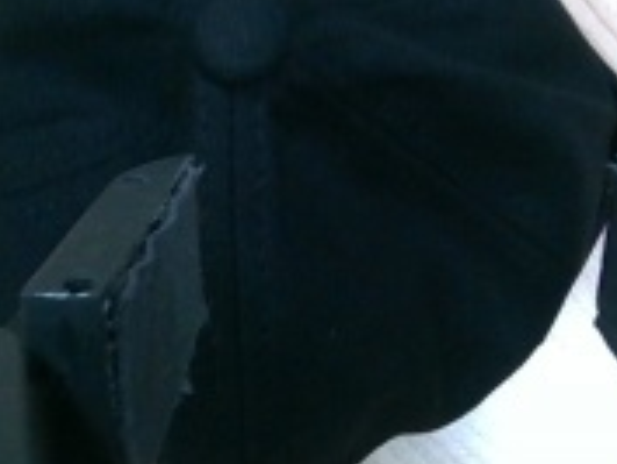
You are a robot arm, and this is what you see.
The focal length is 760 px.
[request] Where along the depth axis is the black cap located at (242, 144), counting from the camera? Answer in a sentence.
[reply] Measured from the camera, the black cap located at (242, 144) is 12.4 cm away.
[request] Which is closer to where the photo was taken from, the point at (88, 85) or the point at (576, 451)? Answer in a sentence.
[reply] In the depth comparison of the point at (88, 85) and the point at (576, 451), the closer one is the point at (88, 85).
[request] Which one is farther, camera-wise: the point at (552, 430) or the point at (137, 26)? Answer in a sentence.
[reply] In terms of distance to the camera, between the point at (552, 430) and the point at (137, 26) the larger belongs to the point at (552, 430).
